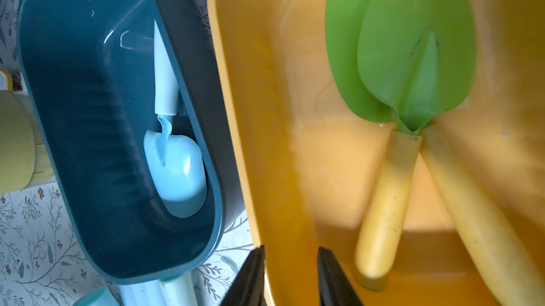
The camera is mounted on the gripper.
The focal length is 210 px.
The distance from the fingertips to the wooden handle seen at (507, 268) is 10.7 cm.
